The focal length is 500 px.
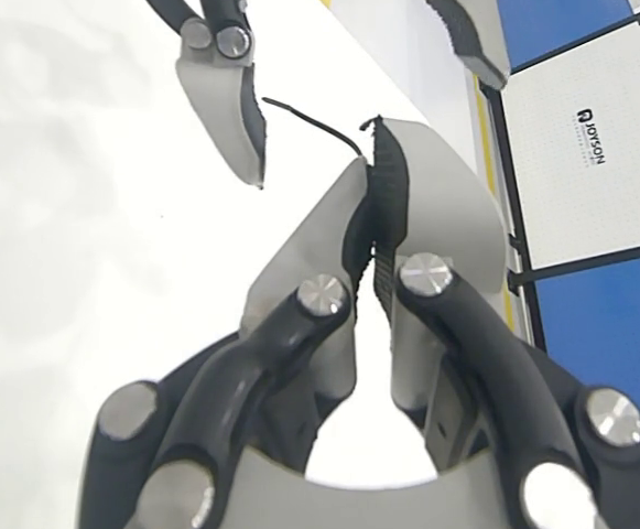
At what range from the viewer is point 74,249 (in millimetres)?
297

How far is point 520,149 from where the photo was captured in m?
2.147

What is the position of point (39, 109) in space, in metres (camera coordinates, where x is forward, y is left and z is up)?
(0.291, 0.151, 0.089)

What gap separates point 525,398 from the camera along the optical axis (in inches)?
2.67

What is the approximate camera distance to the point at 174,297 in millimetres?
331

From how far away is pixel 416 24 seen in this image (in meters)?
1.978

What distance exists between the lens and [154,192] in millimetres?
331

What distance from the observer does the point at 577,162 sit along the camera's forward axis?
1950 millimetres

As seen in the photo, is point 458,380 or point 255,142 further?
point 255,142

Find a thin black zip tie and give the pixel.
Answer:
(307, 120)

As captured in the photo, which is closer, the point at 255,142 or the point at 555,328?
the point at 255,142

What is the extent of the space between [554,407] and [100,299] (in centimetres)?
27.7

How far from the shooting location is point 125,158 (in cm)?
31.9

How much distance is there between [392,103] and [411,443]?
0.342 metres

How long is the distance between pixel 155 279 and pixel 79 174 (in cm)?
7.4

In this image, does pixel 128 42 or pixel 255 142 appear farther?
pixel 128 42

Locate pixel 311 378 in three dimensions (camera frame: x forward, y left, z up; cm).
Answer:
(8.8, 0.0, -1.7)

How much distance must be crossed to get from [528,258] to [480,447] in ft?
6.923
